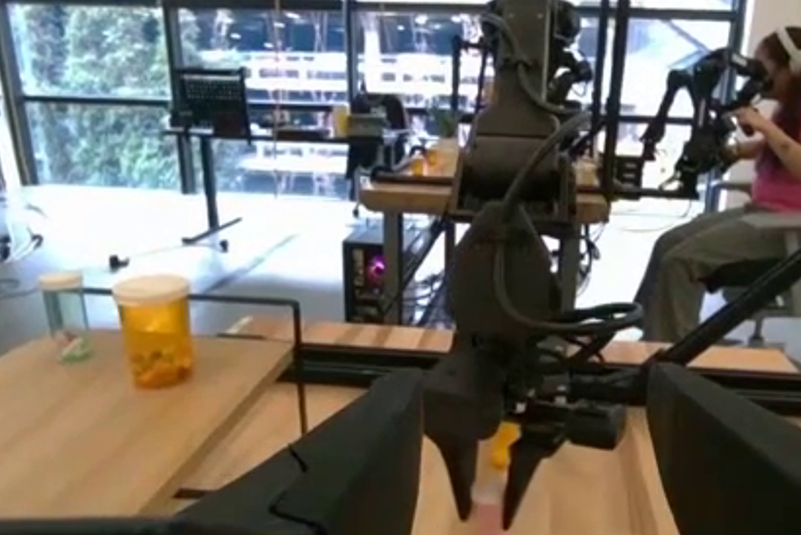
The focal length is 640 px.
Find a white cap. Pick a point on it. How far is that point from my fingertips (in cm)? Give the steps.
Where the fingertips would meet: pixel (535, 394), depth ≈ 11.0 cm
White cap: pixel (145, 289), depth ≈ 40.0 cm
Forward = object depth - fingertip depth = 40.0 - 11.0 = 29.0 cm
Right of the fingertips ≈ -22.0 cm
Down from the fingertips ≈ -1.6 cm
Distance = √(forward² + right² + down²) = √(29.0² + (-22.0)² + (-1.6)²) = 36.4 cm
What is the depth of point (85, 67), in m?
4.35
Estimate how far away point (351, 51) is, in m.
4.14
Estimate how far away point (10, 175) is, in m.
4.47
